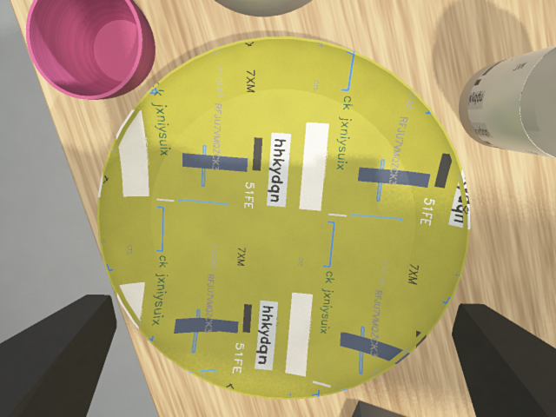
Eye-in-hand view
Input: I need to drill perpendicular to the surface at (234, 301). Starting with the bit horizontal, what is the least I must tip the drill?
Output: Roughly 90°.
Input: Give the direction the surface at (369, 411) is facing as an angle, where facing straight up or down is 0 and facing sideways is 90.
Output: Roughly 90°.
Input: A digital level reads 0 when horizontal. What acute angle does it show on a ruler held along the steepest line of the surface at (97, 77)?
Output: Roughly 66°.
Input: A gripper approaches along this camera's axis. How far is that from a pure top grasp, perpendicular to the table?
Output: Roughly 13°.
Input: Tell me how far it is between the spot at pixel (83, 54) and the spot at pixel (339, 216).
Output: Roughly 17 cm.
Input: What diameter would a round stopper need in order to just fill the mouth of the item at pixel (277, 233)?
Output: Roughly 20 cm.
